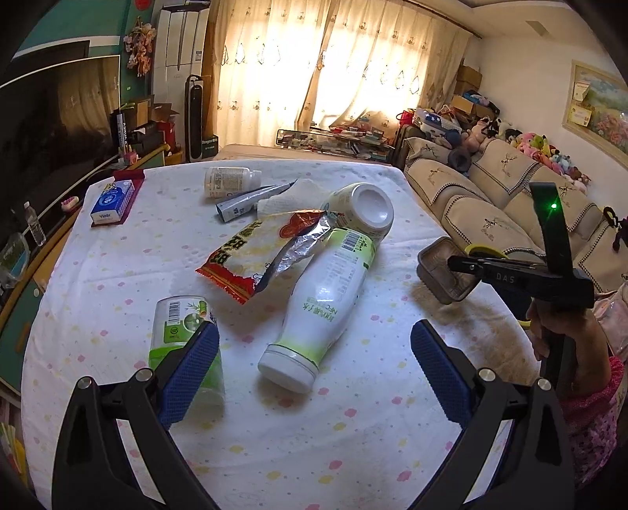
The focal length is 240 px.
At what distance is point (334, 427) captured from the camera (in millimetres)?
142

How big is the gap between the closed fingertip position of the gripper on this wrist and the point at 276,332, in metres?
0.08

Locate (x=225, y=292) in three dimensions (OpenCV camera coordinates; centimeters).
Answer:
(-8.2, 3.3, 21.8)

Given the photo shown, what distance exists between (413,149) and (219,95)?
7.030 ft

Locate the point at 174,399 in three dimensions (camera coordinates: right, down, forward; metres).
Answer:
(-0.047, 0.048, 0.062)

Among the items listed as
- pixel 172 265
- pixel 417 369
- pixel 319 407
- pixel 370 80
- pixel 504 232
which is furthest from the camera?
pixel 370 80

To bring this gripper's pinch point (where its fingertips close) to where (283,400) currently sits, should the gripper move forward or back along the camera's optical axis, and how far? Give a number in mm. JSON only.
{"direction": "forward", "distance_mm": 23}

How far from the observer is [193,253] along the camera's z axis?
25.0 centimetres

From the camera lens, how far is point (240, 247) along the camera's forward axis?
195mm

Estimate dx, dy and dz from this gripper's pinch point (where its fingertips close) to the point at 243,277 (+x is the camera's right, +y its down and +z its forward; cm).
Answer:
(-5.1, -2.0, 4.5)

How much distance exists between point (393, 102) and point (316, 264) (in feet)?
9.51

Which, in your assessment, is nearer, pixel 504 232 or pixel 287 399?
pixel 287 399

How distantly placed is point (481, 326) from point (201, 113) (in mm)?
2536

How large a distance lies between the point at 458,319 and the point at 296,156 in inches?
84.73

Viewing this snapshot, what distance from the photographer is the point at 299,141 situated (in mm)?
2360

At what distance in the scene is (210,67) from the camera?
5.977 feet

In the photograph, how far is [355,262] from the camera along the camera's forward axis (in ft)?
0.66

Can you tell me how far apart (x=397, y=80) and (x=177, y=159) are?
2476mm

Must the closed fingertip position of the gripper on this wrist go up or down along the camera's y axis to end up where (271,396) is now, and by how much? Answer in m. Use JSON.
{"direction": "down", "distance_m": 0.066}

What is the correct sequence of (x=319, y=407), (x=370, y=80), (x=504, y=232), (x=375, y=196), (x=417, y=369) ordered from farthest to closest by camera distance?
1. (x=370, y=80)
2. (x=504, y=232)
3. (x=375, y=196)
4. (x=417, y=369)
5. (x=319, y=407)

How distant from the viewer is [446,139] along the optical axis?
188.9 cm

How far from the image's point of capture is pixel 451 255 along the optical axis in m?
0.24

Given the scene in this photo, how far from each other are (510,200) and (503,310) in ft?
5.79

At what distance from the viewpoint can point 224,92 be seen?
6.861ft

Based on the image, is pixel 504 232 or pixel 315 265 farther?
pixel 504 232

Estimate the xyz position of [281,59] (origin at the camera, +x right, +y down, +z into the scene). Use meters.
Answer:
(-0.321, -2.127, 1.914)
